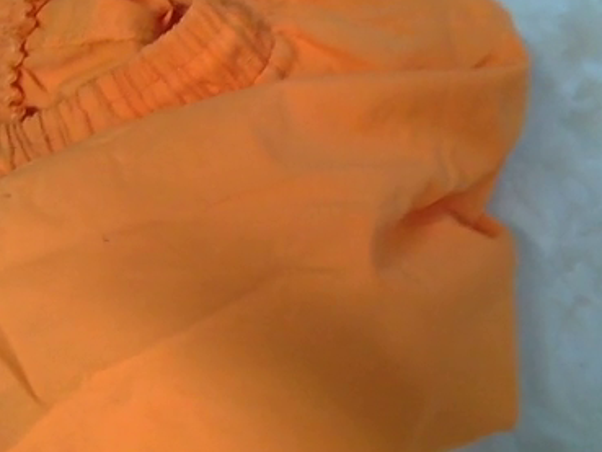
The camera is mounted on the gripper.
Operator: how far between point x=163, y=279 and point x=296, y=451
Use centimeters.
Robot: 7.3 centimeters
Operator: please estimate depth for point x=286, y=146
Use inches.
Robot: 8.6 inches
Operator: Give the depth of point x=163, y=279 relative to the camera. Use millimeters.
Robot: 208 millimeters
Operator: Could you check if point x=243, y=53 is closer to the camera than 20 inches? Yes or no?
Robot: yes
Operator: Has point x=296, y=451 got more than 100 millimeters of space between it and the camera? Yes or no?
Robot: yes
